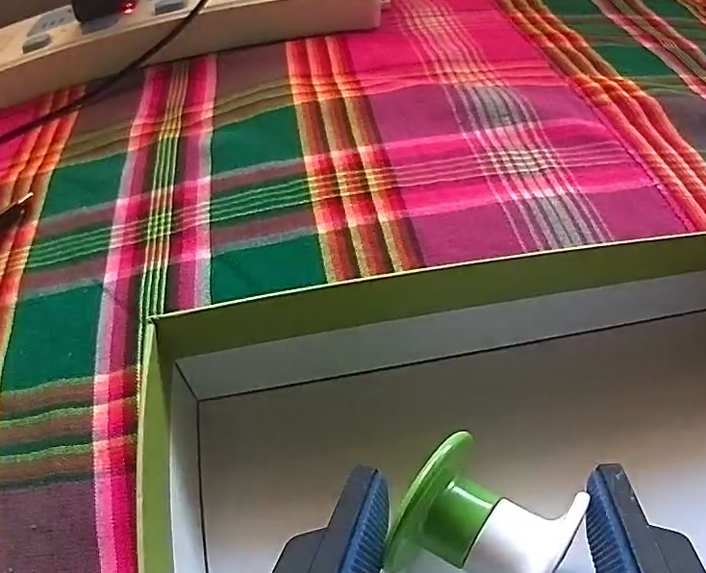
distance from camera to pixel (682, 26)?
About 30.6 cm from the camera.
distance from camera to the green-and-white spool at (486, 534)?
About 9.7 cm from the camera.
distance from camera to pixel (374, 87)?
About 25.1 cm from the camera.
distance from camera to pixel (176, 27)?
About 27.4 cm from the camera.
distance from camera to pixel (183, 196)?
About 21.3 cm from the camera.
